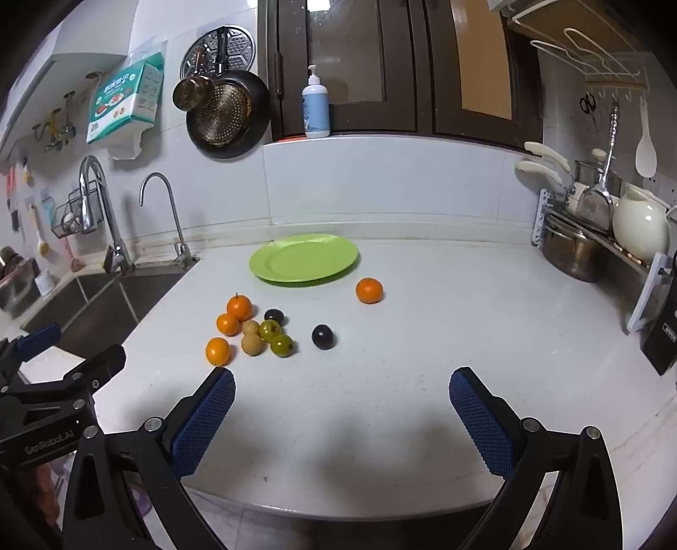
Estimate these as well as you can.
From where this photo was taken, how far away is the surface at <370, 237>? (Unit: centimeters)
61.4 cm

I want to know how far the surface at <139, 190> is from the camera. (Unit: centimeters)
56.0 cm

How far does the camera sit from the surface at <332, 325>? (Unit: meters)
0.355 m

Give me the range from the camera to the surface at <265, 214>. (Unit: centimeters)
60.7 cm

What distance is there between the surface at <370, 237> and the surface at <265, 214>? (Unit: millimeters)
263 mm

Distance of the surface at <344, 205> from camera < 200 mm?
No

